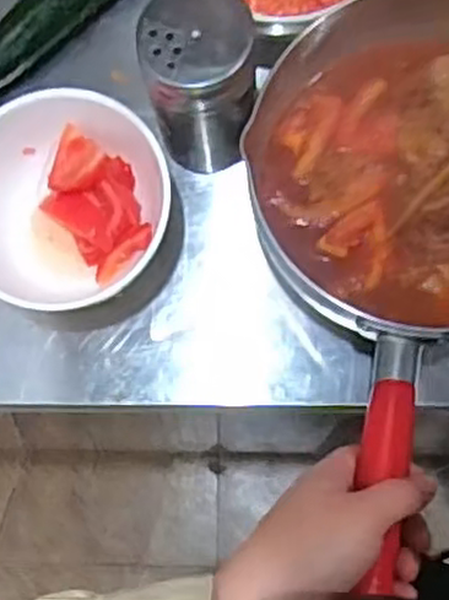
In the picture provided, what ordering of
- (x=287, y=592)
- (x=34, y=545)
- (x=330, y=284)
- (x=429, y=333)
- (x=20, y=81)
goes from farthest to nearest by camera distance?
1. (x=34, y=545)
2. (x=20, y=81)
3. (x=330, y=284)
4. (x=429, y=333)
5. (x=287, y=592)

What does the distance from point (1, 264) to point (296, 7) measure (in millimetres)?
256

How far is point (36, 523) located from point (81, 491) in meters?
0.092

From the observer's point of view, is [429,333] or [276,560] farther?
[429,333]

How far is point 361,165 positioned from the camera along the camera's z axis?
1.742 feet

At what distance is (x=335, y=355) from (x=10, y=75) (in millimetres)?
295

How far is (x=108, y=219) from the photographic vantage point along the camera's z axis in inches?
20.49

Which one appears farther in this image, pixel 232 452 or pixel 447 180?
pixel 232 452

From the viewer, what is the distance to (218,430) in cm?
133.5

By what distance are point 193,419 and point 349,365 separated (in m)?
0.840

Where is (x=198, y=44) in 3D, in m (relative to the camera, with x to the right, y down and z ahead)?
(-0.015, -0.136, 0.461)

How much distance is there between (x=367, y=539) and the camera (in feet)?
1.218

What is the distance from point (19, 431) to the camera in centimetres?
134.5

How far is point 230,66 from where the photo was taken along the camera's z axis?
1.509 ft

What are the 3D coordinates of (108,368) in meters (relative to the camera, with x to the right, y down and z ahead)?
(-0.078, 0.046, 0.542)

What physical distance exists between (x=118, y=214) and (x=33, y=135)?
0.082 metres

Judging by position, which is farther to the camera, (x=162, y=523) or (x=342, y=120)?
(x=162, y=523)

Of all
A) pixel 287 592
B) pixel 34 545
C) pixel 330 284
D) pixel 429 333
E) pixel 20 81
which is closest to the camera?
pixel 287 592

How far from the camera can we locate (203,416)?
1350 mm

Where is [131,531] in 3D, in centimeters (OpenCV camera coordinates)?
(-15.2, 38.3, 131.6)

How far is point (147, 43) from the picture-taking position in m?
0.461

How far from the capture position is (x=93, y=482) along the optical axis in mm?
1342

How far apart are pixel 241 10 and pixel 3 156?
174mm
